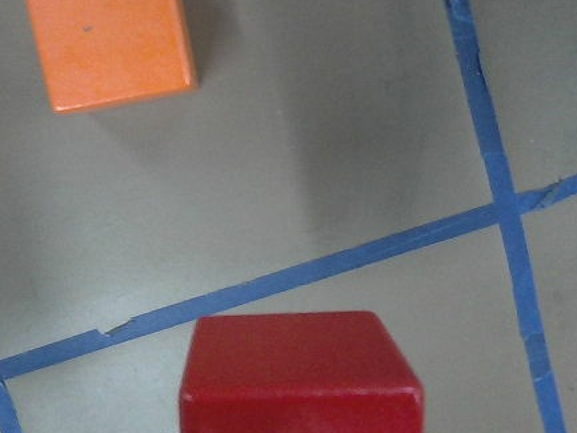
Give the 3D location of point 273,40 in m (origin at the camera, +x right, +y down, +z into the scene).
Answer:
(-0.006, -0.073, 0.260)

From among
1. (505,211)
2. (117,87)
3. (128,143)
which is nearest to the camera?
(117,87)

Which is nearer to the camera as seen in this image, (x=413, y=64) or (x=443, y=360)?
(x=413, y=64)

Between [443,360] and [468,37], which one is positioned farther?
[443,360]

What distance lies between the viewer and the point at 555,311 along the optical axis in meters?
0.293

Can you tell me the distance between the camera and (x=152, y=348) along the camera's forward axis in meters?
0.278

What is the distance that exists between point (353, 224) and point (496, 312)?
0.079 meters

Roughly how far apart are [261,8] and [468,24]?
8.6 centimetres

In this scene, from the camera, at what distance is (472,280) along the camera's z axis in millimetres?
287

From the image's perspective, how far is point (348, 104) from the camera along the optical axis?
0.879 ft

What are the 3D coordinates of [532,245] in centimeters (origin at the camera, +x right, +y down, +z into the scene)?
(10.9, 1.3, 28.6)

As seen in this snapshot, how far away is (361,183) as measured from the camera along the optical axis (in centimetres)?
27.4

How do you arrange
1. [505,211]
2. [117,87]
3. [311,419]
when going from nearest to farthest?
[311,419] < [117,87] < [505,211]

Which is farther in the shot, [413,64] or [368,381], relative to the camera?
[413,64]

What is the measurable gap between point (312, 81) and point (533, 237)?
0.122 meters

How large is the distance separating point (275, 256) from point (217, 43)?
0.094 meters

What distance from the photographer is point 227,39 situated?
25.9 centimetres

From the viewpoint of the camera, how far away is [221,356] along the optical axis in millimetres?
144

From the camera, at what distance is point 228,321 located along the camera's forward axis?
16.8 cm

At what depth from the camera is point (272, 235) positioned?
0.900 feet

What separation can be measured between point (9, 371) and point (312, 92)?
0.605ft

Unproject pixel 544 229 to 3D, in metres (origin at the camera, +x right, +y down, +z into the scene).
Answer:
(0.114, 0.006, 0.286)

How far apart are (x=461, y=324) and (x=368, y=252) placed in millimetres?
56
